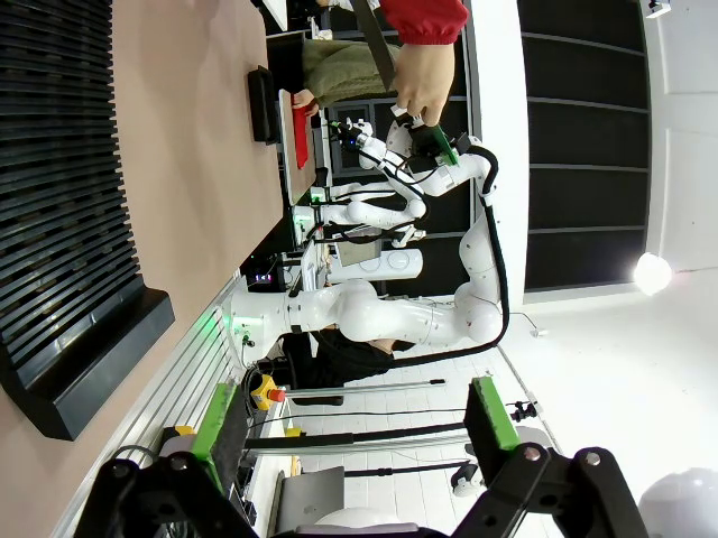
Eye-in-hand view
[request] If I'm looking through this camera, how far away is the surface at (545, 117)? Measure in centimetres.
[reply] 464 centimetres
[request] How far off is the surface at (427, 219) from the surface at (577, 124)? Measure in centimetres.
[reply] 247 centimetres
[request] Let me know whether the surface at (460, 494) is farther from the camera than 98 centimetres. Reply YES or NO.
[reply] YES
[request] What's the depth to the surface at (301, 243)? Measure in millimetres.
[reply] 2164 millimetres
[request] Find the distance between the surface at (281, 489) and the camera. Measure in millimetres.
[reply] 1142 millimetres
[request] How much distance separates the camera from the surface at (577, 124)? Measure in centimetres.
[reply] 466 centimetres
